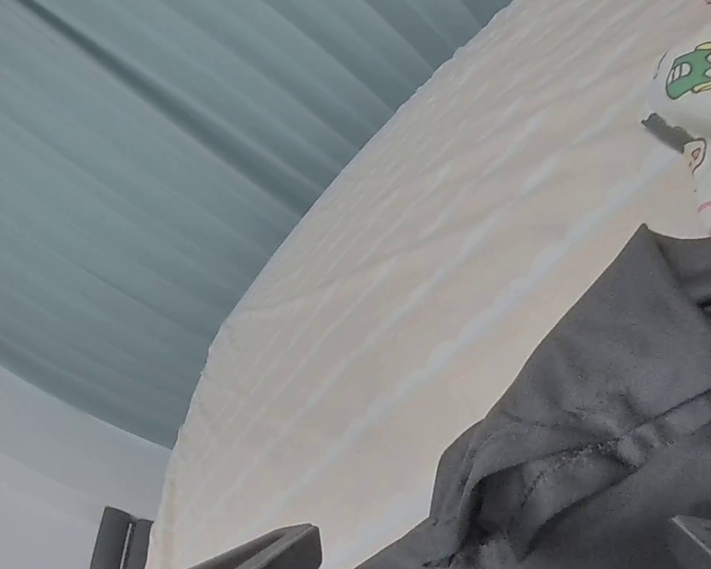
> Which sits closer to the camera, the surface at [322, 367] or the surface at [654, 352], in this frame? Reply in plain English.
The surface at [654, 352] is nearer the lens.
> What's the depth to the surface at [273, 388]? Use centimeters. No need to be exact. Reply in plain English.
Around 47 cm.
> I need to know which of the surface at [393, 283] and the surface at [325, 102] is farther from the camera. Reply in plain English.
I think the surface at [325, 102].
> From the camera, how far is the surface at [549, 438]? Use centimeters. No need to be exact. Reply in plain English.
Estimated at 10 cm.
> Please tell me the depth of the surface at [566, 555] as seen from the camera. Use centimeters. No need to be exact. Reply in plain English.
Roughly 9 cm from the viewpoint.
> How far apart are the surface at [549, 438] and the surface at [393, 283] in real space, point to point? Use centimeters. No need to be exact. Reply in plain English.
Around 25 cm.
